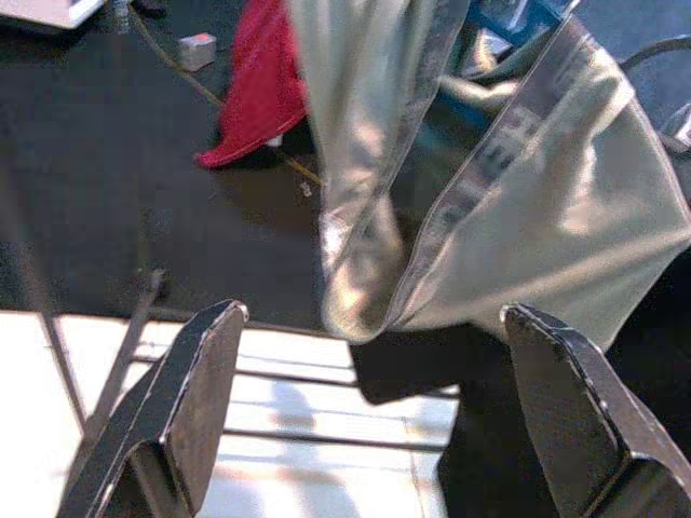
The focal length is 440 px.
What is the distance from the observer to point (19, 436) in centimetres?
76.8

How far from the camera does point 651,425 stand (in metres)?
0.069

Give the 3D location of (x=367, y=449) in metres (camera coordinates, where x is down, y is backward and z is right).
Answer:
(0.378, -0.861, 0.034)

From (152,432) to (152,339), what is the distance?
35.84 inches

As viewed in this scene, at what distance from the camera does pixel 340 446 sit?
33.63 inches

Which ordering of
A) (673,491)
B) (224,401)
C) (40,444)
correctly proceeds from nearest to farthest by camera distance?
(673,491), (224,401), (40,444)

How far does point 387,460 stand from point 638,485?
87.1cm

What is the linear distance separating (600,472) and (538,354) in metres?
0.027

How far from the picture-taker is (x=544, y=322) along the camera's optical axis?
9.7 centimetres

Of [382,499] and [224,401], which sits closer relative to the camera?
[224,401]

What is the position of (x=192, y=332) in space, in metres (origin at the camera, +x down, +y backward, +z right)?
(0.016, -0.091, -0.032)

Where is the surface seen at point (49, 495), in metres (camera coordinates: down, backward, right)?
(0.386, -0.710, -0.481)

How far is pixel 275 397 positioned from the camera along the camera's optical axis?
0.875 metres

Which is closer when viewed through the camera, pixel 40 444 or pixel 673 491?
pixel 673 491

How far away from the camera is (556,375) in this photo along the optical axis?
0.087m

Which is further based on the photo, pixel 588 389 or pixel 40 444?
pixel 40 444

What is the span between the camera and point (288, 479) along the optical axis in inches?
31.35

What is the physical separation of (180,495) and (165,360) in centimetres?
2.5

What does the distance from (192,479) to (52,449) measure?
0.900 meters

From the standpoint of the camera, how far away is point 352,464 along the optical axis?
833 millimetres

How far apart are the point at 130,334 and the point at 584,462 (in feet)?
3.045

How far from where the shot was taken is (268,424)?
0.848m

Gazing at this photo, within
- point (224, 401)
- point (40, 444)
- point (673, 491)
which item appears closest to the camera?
point (673, 491)
